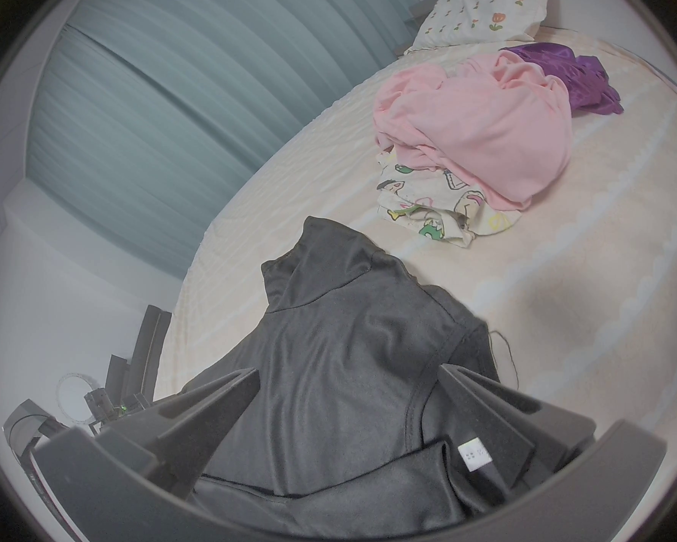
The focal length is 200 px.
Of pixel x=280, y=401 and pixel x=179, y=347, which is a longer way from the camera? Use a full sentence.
Of the pair pixel x=280, y=401 and pixel x=179, y=347, the one farther out is pixel x=179, y=347.
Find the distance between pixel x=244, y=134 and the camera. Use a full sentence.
From the look of it, pixel x=244, y=134 is 1.091 metres from the camera.
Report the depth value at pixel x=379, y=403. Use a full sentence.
The range from the camera to pixel x=379, y=403 is 0.135 metres.
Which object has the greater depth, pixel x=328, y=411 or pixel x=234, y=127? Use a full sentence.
From the camera's viewpoint, the farther of pixel x=328, y=411 and pixel x=234, y=127 is pixel x=234, y=127.
